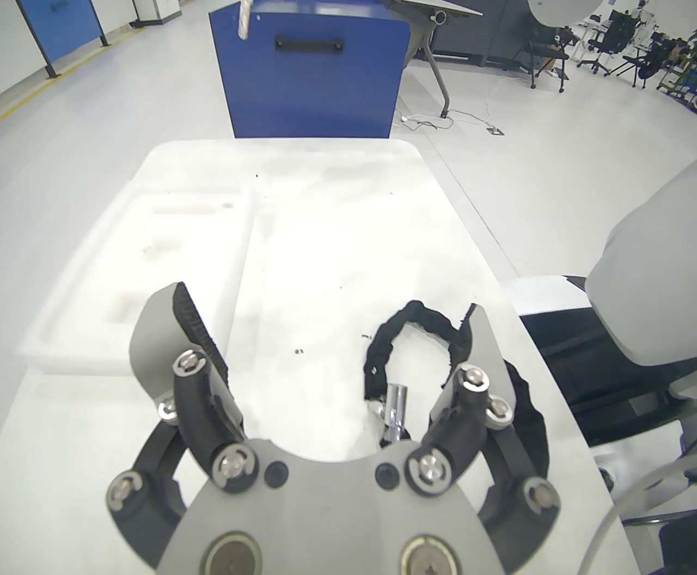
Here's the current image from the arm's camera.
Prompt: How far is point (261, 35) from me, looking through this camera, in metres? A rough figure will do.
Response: The depth is 0.50 metres.

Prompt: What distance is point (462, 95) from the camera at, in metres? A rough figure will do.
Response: That's 2.66 metres.

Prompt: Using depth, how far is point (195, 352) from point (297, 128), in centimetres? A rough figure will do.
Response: Close to 70 centimetres.

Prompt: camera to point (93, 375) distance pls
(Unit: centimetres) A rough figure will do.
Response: The camera is 26 centimetres from point (93, 375).

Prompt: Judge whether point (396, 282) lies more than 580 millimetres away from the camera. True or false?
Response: False.

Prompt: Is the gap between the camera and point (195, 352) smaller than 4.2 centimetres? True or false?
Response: False.

